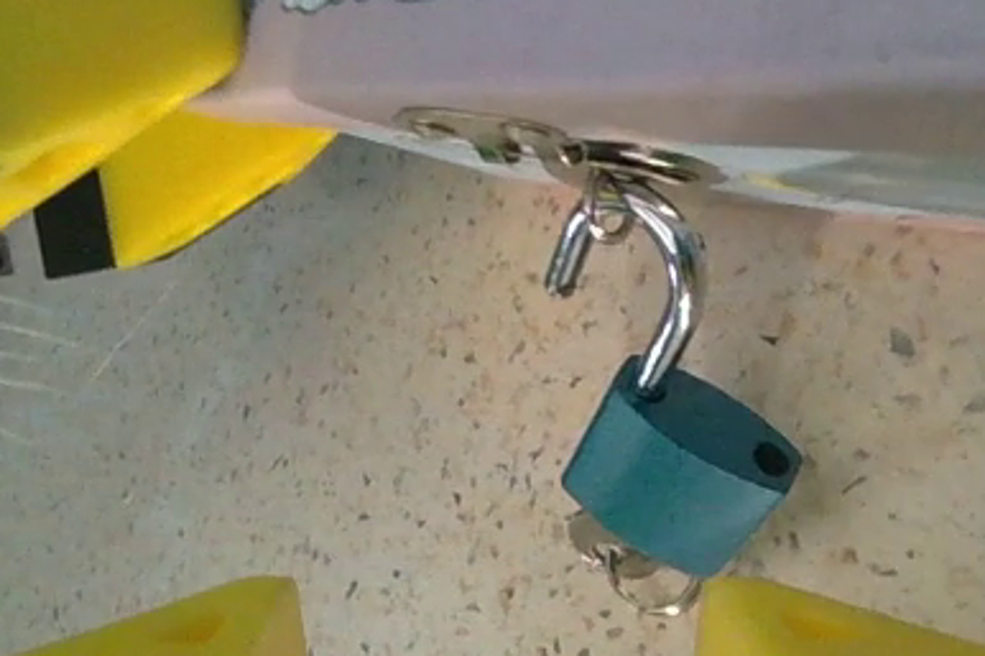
> Moving sideways, through which edge could the padlock at pixel 677,470 leave the frame only after the longer trip: right or left?
left
> In a top-bottom mirrored copy of this photo, which side shows the padlock at pixel 677,470, left or right?
right
